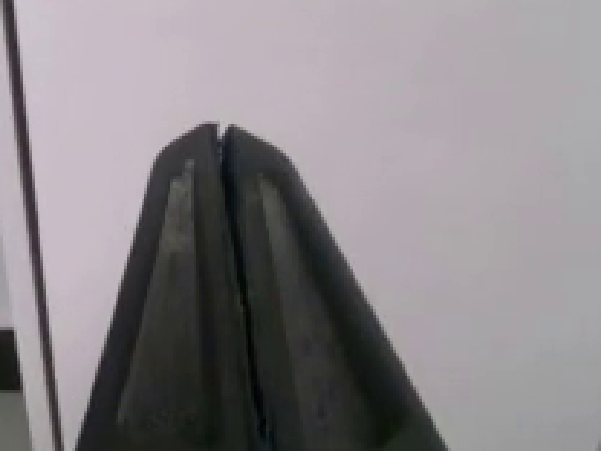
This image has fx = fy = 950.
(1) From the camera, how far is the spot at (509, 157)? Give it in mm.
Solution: Around 318 mm.
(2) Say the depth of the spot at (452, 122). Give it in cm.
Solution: Close to 30 cm.
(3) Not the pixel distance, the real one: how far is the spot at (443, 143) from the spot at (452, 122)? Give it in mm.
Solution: 8 mm or so.
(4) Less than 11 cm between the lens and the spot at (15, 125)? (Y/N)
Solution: N
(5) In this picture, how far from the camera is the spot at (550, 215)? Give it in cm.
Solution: Maybe 34 cm.
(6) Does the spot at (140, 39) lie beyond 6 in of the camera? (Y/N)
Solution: Y
